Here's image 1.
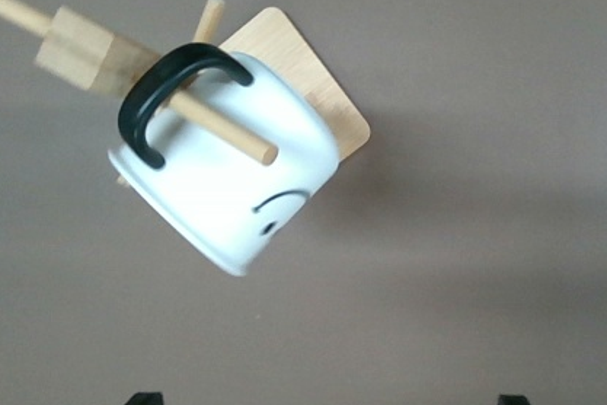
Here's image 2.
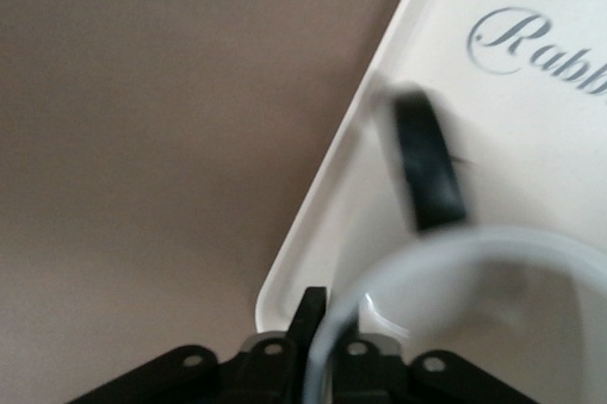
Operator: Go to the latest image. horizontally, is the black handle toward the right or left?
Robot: right
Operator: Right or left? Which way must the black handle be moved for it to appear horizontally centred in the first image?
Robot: right
